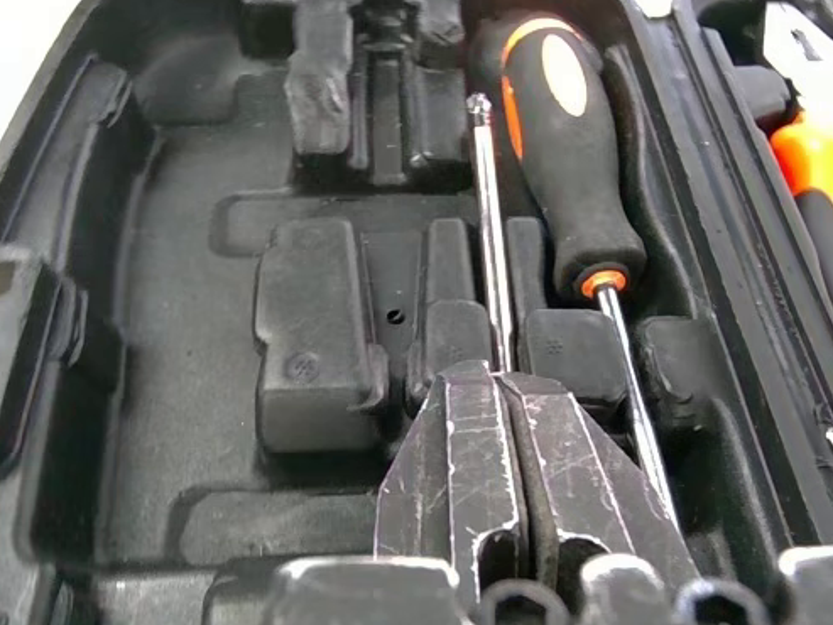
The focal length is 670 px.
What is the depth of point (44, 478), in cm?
10.5
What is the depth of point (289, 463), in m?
0.119
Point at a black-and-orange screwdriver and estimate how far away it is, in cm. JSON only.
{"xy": [558, 110], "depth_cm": 15.0}
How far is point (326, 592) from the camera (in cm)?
5.1
